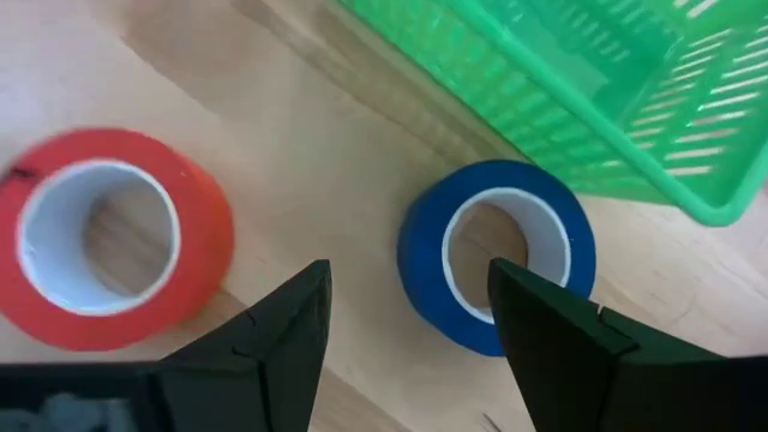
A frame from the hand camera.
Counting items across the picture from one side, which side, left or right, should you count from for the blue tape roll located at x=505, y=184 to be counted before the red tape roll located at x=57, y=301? right
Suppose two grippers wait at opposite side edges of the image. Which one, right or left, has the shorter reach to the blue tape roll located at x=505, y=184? right
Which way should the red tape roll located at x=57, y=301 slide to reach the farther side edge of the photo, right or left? right
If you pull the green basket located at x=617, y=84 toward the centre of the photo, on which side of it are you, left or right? left
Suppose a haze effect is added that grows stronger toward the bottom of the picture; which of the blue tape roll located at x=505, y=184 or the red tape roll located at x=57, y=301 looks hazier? the red tape roll
